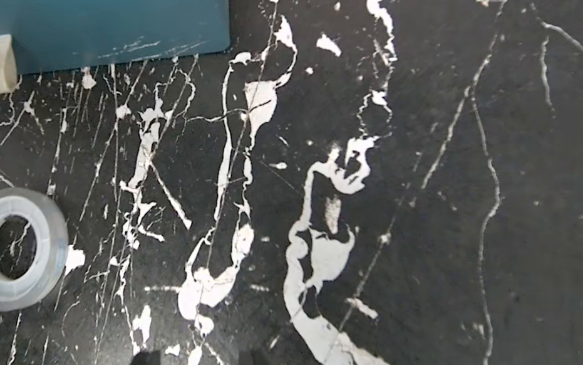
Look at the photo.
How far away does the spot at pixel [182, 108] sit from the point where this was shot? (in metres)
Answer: Roughly 0.175m
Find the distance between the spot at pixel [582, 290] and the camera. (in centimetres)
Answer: Roughly 16.5cm
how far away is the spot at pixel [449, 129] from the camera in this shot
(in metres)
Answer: Roughly 0.173m
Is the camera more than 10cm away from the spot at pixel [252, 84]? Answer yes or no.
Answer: Yes
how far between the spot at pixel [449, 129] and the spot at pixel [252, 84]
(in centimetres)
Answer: Roughly 7.7cm
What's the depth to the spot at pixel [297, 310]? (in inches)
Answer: Roughly 6.4in
